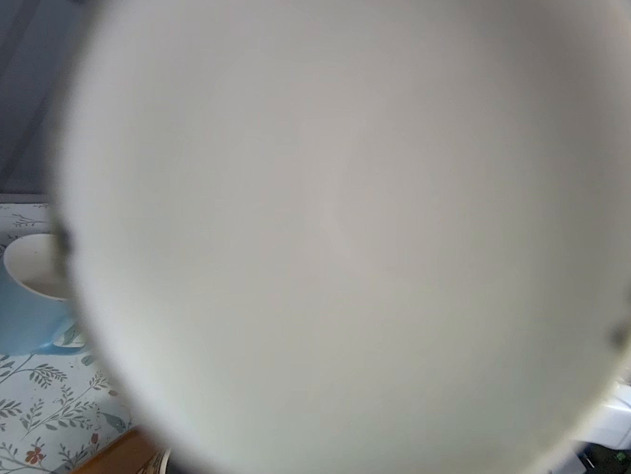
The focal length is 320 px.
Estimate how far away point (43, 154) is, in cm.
46.5
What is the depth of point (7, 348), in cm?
32.0
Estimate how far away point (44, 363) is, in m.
0.347
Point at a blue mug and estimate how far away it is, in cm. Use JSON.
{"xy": [21, 304], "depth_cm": 29.1}
